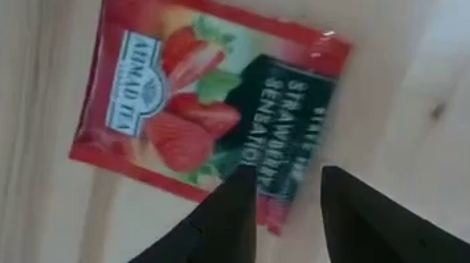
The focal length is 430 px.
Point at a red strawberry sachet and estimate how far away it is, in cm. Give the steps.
Location: (215, 75)
Edge pixels: (93, 61), (319, 138)
Size in pixels = sqrt((319 - 93)^2 + (138 - 61)^2) = 239 px
True size: about 7.4 cm
Distance = focal length * true size / size in pixels = 430 * 7.4 / 239 = 13.3 cm
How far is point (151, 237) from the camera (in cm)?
15.4
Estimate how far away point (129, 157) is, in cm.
14.2
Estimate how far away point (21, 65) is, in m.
0.14
